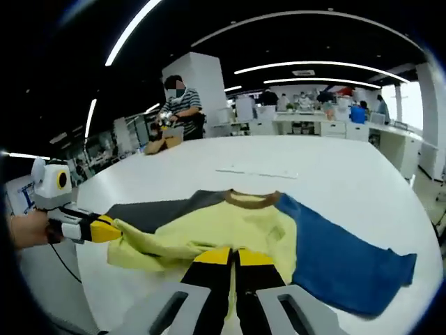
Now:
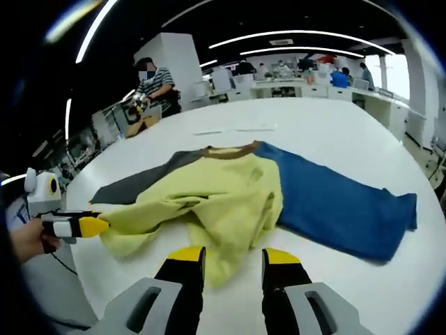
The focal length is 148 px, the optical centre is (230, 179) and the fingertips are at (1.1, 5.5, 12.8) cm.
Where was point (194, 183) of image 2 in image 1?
[214, 230]
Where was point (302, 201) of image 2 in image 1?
[312, 261]
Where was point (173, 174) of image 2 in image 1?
[194, 215]
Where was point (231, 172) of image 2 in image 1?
[252, 224]
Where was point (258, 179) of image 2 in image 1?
[276, 236]
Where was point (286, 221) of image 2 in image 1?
[296, 281]
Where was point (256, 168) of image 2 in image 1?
[276, 224]
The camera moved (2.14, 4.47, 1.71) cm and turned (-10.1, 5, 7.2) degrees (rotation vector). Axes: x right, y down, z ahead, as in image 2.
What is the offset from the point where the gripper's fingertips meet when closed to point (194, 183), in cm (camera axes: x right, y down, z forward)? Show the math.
Same point in image 1: (214, 230)
Lens distortion: too large to triangulate
Depth by eye: about 26.4 cm
Right of the camera: about -6.7 cm
Down from the camera: about 0.6 cm
Offset = (right, down, depth) - fingertips = (-6.7, 0.6, 26.4) - (1.1, 5.5, 12.8) = (-7.8, -4.9, 13.6) cm
If I closed now, would that point be between the fingertips? no
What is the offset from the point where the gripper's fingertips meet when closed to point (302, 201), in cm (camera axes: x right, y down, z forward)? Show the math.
Same point in image 1: (312, 261)
Lens distortion: too large to triangulate
Depth by eye: about 18.0 cm
Right of the camera: about 9.5 cm
Down from the camera: about 2.8 cm
Offset = (right, down, depth) - fingertips = (9.5, 2.8, 18.0) - (1.1, 5.5, 12.8) = (8.4, -2.7, 5.2) cm
If I closed now, would that point be between the fingertips? no
